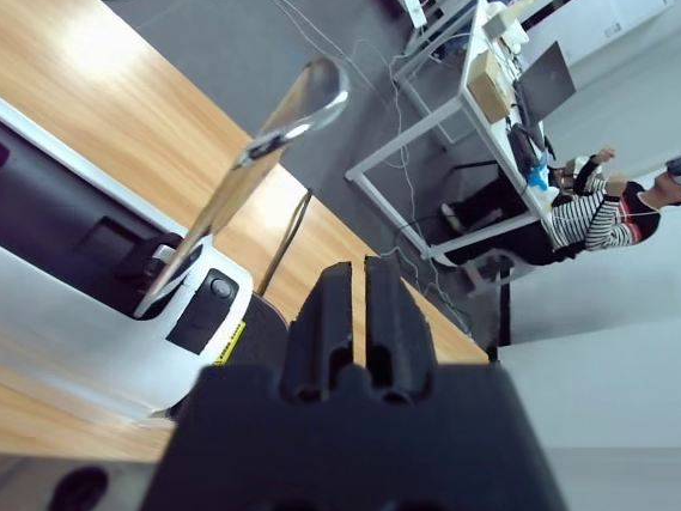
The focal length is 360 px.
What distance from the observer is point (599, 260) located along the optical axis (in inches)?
99.88

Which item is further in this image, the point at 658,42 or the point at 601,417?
the point at 658,42

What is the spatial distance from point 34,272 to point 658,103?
14.416 feet

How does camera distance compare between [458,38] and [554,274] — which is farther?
[458,38]

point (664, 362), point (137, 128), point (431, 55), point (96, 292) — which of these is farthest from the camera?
point (431, 55)

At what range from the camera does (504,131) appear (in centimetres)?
166.2

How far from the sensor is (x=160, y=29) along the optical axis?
57.34 inches

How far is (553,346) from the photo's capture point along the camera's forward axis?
2.145 meters

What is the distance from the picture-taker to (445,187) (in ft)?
9.426

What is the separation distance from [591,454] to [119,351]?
223.9 cm

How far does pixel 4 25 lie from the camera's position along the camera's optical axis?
37.8cm

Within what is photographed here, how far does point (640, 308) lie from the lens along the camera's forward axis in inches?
84.10

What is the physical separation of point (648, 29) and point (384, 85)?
9.946ft

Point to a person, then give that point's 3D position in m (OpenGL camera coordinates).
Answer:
(612,211), at (1.402, 0.230, -1.801)

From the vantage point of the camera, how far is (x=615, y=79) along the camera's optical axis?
12.089 feet

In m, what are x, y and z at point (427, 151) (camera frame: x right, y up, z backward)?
(0.687, 0.814, -2.834)

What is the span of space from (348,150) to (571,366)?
180.6 cm

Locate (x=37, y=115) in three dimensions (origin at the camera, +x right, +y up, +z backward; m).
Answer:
(-0.307, 0.142, -0.374)
